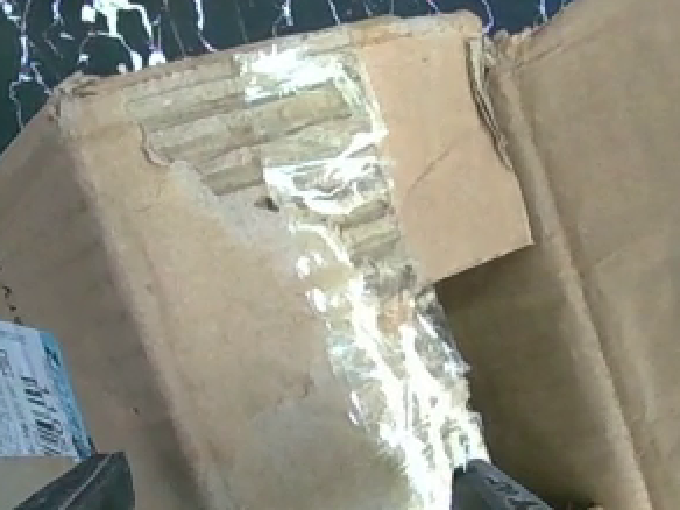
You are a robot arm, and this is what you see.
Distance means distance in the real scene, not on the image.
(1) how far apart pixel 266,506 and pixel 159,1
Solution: about 0.316 metres
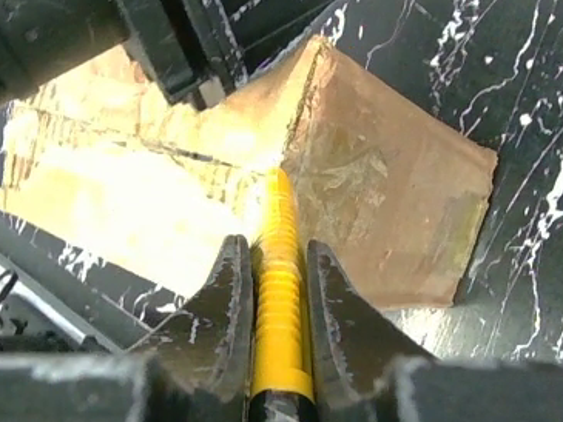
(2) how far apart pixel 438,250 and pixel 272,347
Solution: about 0.251 metres
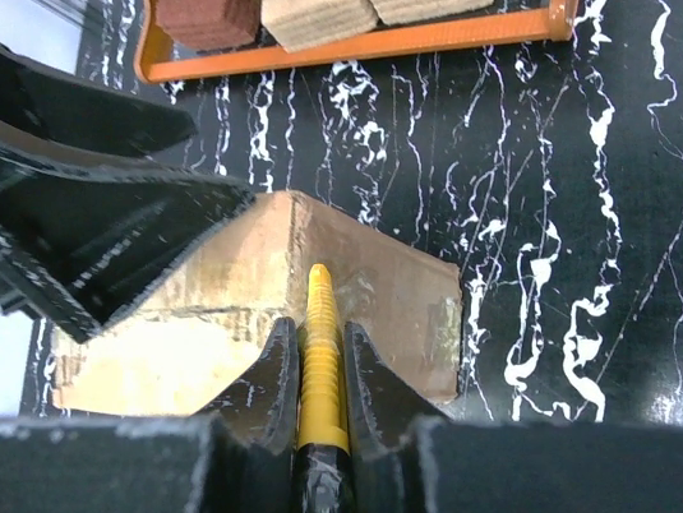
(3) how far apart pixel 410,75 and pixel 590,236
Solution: about 0.212 metres
